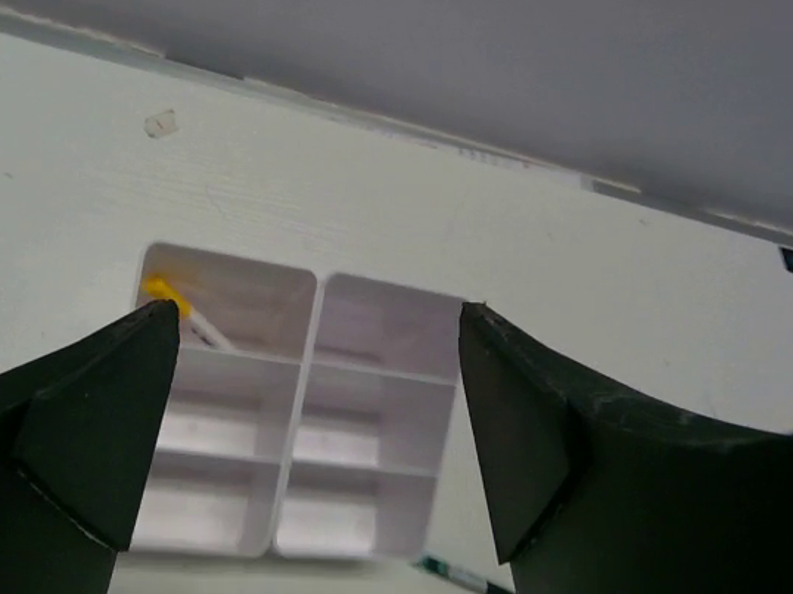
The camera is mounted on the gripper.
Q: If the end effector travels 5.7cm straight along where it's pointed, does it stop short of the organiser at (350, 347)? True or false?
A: true
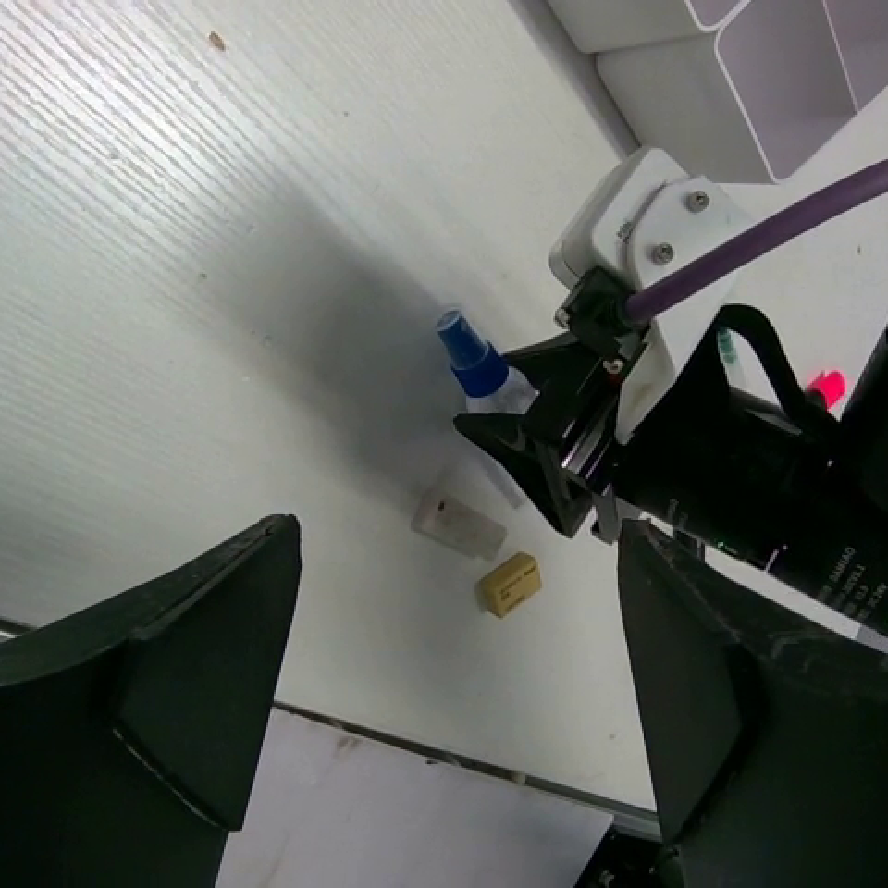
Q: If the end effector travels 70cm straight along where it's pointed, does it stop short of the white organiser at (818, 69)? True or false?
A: false
